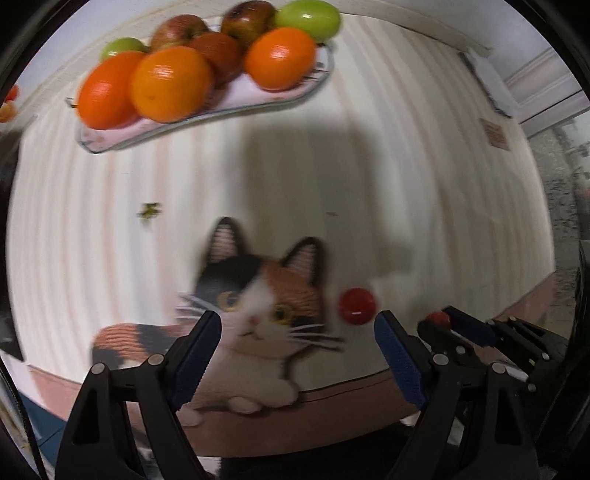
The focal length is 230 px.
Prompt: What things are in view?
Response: A tray of fruit, a cloth with a cat picture, small red round objects and black gripper jaws are in view.

Prompt: How far off is the fruit plate at pixel x=207, y=114 from whoever took this picture? Answer in a sentence.
Response: From the lens, the fruit plate at pixel x=207, y=114 is about 16.0 centimeters away.

Prompt: Checking: how far is pixel x=469, y=222 from my camera right now? Answer in a sentence.
Response: The camera depth at pixel x=469, y=222 is 20.0 centimeters.

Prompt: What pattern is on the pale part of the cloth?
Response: Faint stripes

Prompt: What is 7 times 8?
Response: 7 times 8 is 56.

Prompt: Depth reading at pixel x=194, y=264? Answer in a sentence.
Response: The camera sees pixel x=194, y=264 at a depth of 16.5 centimeters.

Prompt: Pixel x=447, y=283 — depth? Answer in a sentence.
Response: The depth of pixel x=447, y=283 is 19.2 centimeters.

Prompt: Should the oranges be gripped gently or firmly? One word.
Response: Gently

